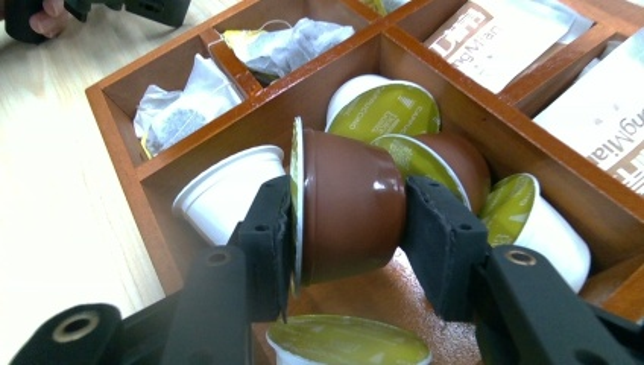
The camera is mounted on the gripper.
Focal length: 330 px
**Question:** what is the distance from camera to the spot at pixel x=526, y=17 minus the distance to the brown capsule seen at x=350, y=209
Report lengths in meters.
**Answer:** 0.059m more distance.

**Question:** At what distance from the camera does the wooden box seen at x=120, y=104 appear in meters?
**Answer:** 0.166m, roughly.

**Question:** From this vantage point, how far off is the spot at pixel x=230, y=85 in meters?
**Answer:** It's roughly 0.151m from the lens.

